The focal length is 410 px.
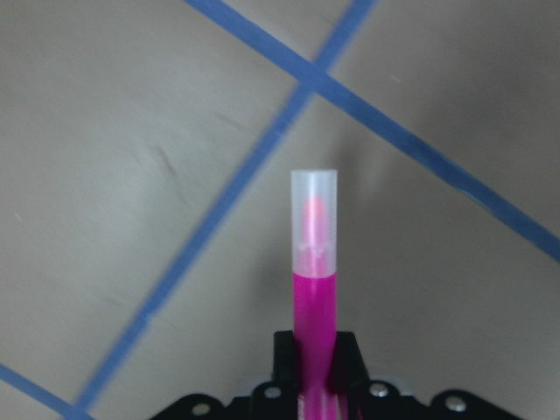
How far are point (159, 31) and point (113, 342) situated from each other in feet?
0.561

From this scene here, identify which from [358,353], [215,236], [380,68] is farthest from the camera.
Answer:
[215,236]

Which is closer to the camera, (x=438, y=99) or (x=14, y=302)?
(x=438, y=99)

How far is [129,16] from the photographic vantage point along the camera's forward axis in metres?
0.194

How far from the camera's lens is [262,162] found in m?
0.208

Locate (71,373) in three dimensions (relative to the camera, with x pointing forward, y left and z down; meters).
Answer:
(0.239, 0.124, 0.095)

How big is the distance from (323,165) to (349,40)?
0.200 feet

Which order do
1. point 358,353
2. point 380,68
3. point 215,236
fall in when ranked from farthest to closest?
point 215,236, point 380,68, point 358,353

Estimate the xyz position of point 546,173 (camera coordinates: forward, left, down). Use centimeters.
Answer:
(20.6, -13.5, -1.9)

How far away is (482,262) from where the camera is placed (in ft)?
0.714

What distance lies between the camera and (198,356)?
23.5 cm

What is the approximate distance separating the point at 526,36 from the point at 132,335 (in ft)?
0.843

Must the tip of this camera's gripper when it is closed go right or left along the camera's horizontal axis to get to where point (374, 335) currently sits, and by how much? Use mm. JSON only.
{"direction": "right", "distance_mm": 39}

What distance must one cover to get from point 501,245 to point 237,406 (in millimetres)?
168

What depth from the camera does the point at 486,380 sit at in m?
0.234

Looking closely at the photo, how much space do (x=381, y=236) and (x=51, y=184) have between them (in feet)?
0.578

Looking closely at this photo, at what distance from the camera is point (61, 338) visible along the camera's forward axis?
9.19 inches

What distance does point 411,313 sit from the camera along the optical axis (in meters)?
0.225

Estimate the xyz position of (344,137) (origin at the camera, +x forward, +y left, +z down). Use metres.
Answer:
(0.205, -0.031, -0.037)

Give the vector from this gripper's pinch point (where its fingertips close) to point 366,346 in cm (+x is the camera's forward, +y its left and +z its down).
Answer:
(7.0, -3.5, 1.9)

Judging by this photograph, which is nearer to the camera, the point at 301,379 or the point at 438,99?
the point at 301,379

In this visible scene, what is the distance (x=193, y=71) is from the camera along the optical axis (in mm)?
199

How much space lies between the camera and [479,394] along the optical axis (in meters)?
0.236

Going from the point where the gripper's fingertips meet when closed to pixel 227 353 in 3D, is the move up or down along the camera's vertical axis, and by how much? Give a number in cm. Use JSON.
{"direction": "down", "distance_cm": 2.4}

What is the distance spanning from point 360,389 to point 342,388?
0.076ft

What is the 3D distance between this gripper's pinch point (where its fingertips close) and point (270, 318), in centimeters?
7.1

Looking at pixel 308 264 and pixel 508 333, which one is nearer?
pixel 308 264
